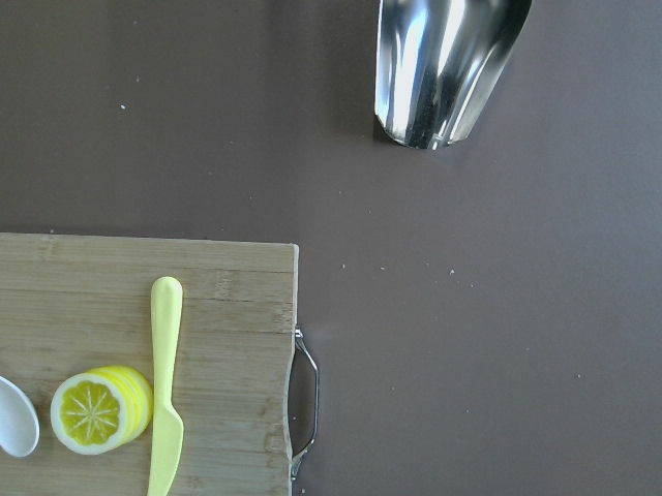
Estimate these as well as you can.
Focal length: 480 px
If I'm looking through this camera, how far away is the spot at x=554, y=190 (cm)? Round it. I'd say 35 cm.
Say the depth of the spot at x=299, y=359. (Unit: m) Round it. Depth: 0.36 m.
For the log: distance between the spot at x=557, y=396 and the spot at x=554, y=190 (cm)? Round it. The distance is about 15 cm.
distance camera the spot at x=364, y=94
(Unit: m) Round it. Approximately 0.35 m.
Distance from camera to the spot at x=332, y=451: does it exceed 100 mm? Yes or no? Yes.
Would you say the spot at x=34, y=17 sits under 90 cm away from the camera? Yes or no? Yes.
